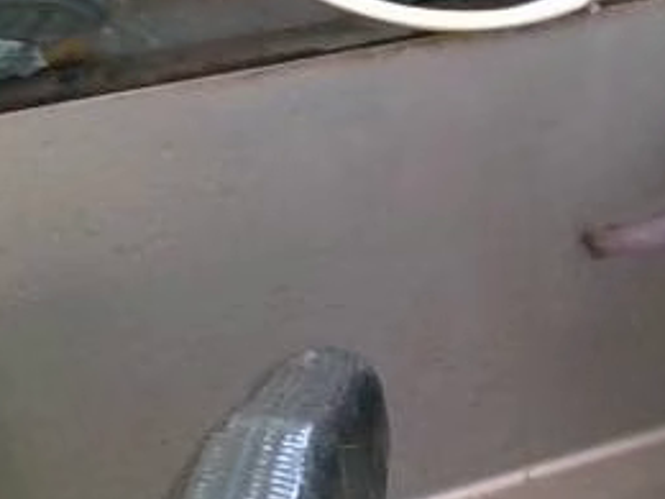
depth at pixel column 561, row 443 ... 47 cm
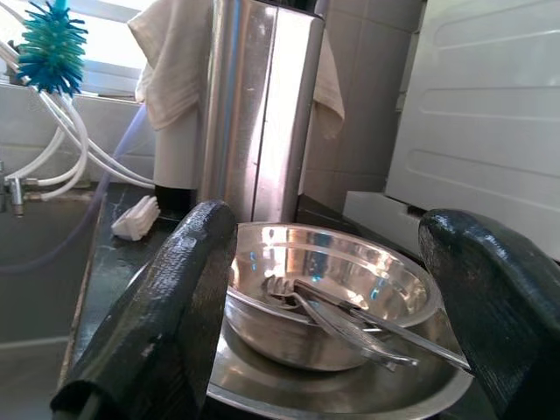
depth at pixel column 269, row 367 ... 20 cm
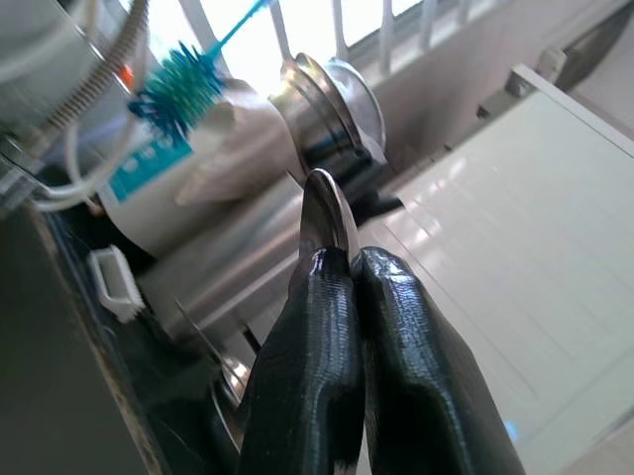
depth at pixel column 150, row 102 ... 33 cm
